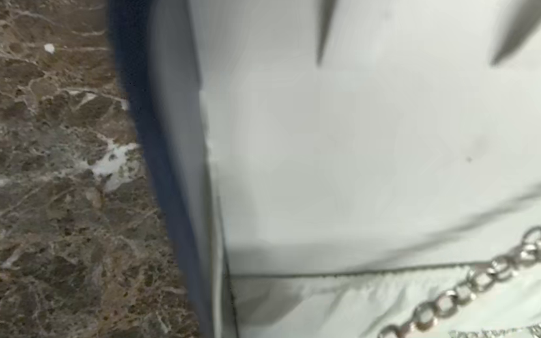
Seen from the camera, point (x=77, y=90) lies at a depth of 27.7 centimetres.
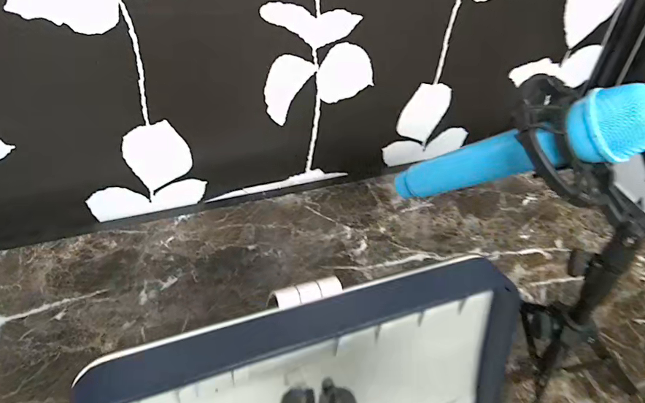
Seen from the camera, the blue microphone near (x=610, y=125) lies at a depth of 32.0 centimetres.
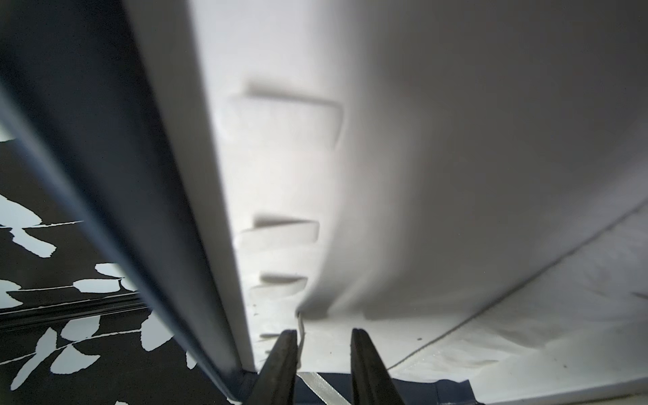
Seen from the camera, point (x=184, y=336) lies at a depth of 6.8 centimetres.
